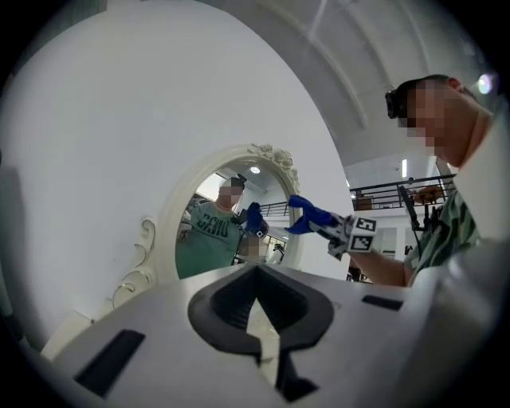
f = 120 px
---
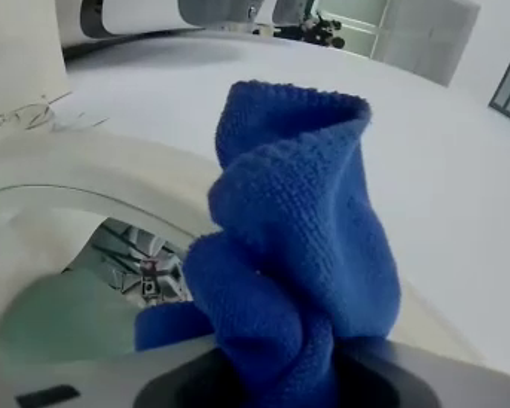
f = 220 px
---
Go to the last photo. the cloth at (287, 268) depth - 7 cm.
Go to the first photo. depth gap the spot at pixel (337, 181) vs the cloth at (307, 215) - 73 cm.
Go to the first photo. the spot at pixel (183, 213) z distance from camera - 27 cm.
